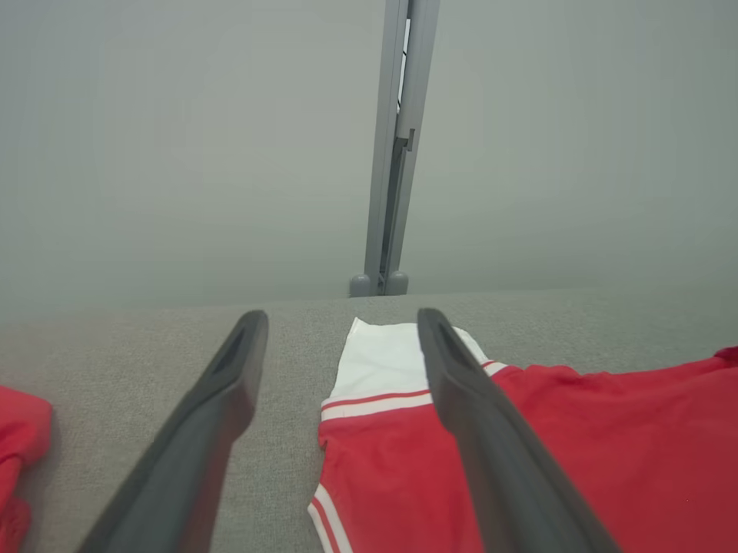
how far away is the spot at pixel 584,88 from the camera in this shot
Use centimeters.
About 62.9 centimeters.

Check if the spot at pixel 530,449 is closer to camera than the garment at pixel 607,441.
Yes.

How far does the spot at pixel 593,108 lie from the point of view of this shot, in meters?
About 0.647 meters.

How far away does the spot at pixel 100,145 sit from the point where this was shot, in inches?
About 21.3 inches.

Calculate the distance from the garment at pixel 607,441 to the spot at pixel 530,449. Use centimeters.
About 26.2 centimeters.

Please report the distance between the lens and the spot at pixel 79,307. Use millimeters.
About 657 millimeters.

